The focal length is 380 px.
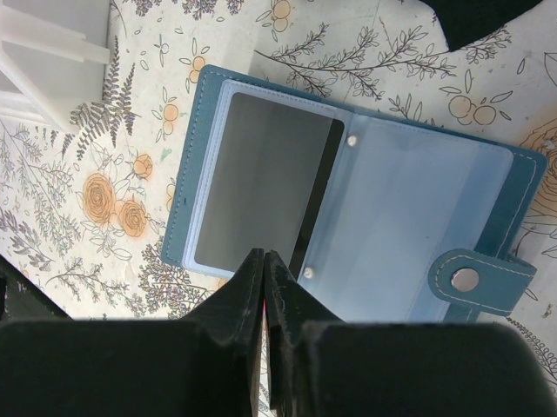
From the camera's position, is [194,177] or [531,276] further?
[194,177]

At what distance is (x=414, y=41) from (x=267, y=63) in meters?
0.077

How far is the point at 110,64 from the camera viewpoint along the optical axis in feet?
0.880

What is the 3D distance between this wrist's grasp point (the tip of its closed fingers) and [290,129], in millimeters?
63

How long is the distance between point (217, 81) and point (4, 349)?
15.8 cm

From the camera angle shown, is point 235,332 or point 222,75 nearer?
point 235,332

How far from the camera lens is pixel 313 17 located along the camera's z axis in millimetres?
193

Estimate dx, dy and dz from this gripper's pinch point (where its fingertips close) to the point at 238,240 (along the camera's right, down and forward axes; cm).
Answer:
(-1.4, -0.4, 3.6)

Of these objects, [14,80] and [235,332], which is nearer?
[235,332]

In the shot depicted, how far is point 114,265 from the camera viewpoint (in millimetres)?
283

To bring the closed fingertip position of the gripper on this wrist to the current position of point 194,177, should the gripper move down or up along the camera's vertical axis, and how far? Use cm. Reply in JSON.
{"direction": "up", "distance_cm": 3.5}

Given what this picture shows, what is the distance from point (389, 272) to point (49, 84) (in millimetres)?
228

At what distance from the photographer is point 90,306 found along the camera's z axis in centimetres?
30.3

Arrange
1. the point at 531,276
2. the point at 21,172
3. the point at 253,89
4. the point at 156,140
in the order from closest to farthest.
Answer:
the point at 531,276 < the point at 253,89 < the point at 156,140 < the point at 21,172

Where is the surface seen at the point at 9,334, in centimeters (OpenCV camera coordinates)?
(-2.4, 1.1, 3.2)

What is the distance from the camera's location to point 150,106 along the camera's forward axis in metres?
0.252

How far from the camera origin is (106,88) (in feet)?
0.892

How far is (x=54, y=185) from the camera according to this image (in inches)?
12.38

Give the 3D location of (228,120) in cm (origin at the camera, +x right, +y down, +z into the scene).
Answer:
(-2.3, -4.0, 17.1)

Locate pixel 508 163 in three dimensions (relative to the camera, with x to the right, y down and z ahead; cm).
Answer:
(8.4, -1.6, 13.9)

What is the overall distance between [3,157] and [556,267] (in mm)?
431

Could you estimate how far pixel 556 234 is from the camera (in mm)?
151

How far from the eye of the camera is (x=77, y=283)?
0.308 metres

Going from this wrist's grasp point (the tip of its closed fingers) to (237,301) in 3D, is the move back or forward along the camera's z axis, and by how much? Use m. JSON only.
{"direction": "back", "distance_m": 0.059}

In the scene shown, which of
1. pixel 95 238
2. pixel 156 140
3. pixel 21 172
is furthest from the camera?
pixel 21 172

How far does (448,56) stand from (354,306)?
0.118 metres

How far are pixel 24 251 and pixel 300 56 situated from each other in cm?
31.6
